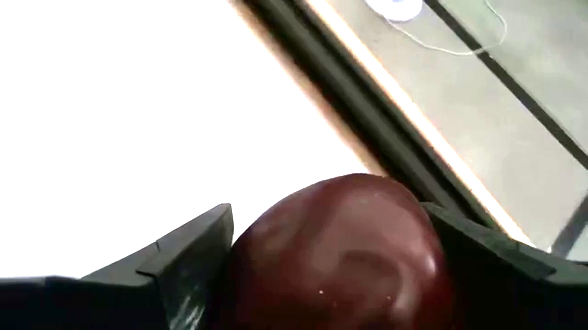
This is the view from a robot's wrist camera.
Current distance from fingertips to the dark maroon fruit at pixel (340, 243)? 0.035 metres.
